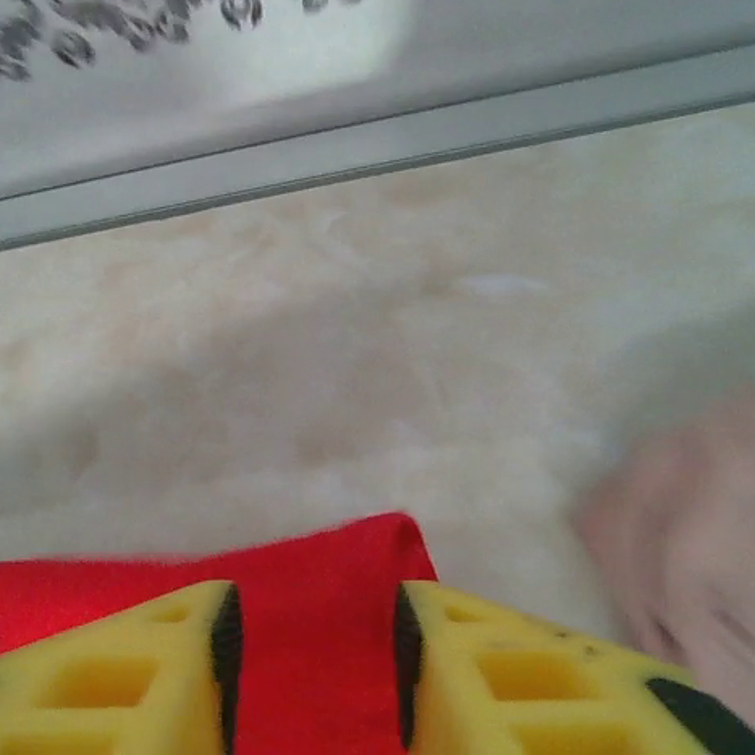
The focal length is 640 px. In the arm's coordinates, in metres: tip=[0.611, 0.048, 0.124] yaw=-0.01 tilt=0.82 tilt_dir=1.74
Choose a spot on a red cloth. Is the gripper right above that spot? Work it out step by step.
Red cloth: pixel (317, 681)
Where the gripper would land: (373, 611)
Offset right in the picture ≈ -0.015 m
Offset up in the picture ≈ -0.017 m
Picture right, in the arm's axes = (cos(yaw), sin(yaw)) = (cos(-0.01), sin(-0.01)) = (1.000, -0.010)
Picture up, in the arm's axes = (-sin(yaw), cos(yaw)) = (0.010, 1.000)
Move = offset right × picture right + offset up × picture up = -0.015 × (1.000, -0.010) + (-0.017) × (0.010, 1.000) = (-0.015, -0.017) m
New position = tip + move = (0.611, 0.048) + (-0.015, -0.017) = (0.596, 0.031) m
Distance to move = √((-0.015)² + (-0.017)²) = 0.023 m
Lined up (within 0.02 m)? 0.023 ≥ 0.02, so no
